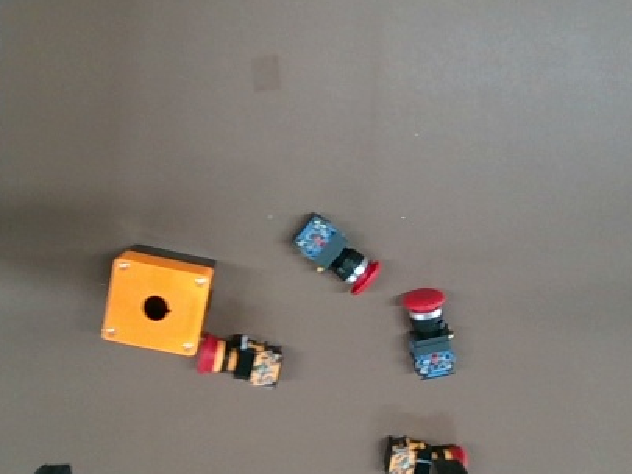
### Estimate depth: the spot at [345, 106]. Measure in cm. Leave out the unit.
53.2

### Estimate depth: the spot at [77, 141]. Measure in cm. Leave out the unit.
52.1

### Estimate depth: the spot at [476, 314]. Measure in cm. Leave out the unit.
57.6

### Estimate depth: the spot at [467, 353]. Measure in cm. Leave out the unit.
58.2

### Estimate depth: the spot at [306, 53]. Measure in cm. Leave out the unit.
52.1

### Estimate depth: the spot at [378, 292]. Measure in cm. Leave out the unit.
56.5

### For this image, determine the depth of the spot at [17, 278]. Measure in cm. Leave out the unit.
54.0

### If you measured straight from the spot at [77, 141] to the spot at [306, 53] with a ruler, what would you get? Measure in cm. Leave out the unit.
21.3

